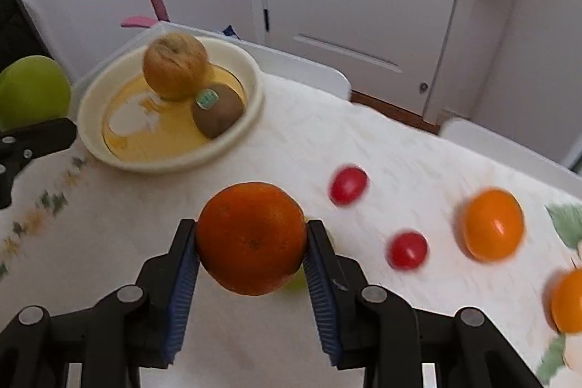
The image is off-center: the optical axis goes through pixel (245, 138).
<question>Measured from the camera, what are the coordinates of the deep orange tangerine along x right, y up, z backward? Please use centimetres.</question>
<answer>(0.1, -2.9, -10.1)</answer>
